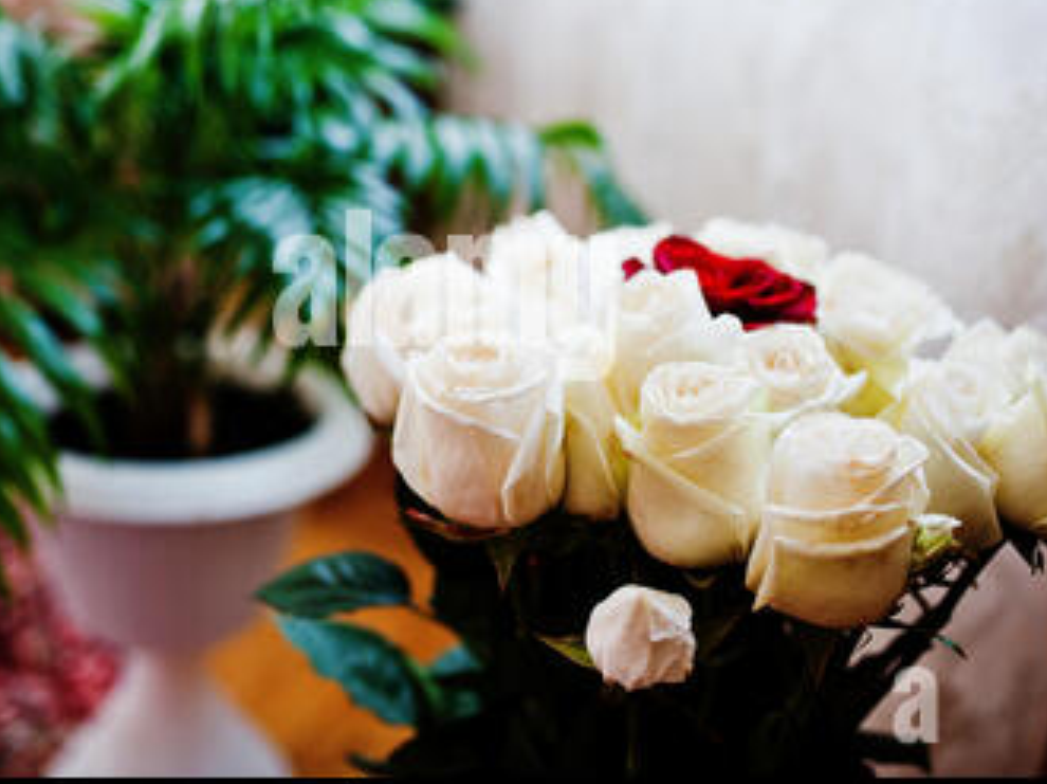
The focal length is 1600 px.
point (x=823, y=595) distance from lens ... 19.4 in.
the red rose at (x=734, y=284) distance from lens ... 22.2 in.
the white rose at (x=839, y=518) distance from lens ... 19.0 in.
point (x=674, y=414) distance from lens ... 19.7 in.
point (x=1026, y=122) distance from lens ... 28.2 in.
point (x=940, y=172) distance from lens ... 30.0 in.
